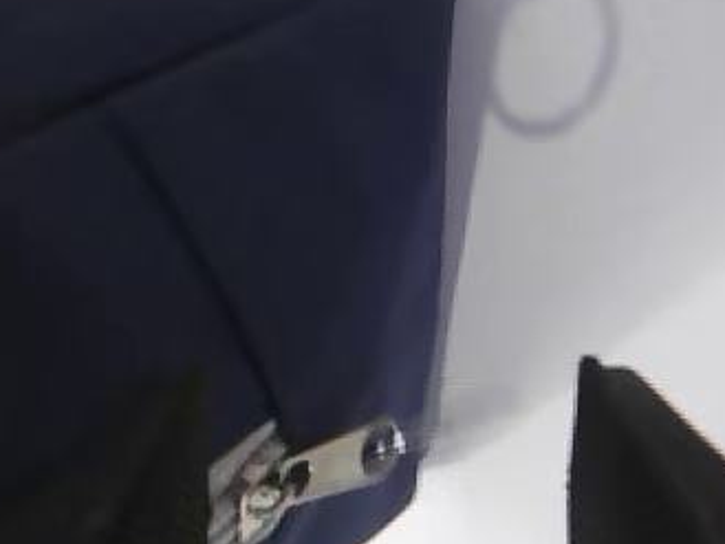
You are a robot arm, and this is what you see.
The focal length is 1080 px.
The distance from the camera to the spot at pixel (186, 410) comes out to 4.4 inches.
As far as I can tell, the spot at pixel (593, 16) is 8.3 inches from the camera.
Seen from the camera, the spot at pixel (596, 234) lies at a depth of 8.8 inches.
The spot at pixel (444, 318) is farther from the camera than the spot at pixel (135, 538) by 6.0 inches.
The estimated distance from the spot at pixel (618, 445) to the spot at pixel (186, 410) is 1.7 inches.
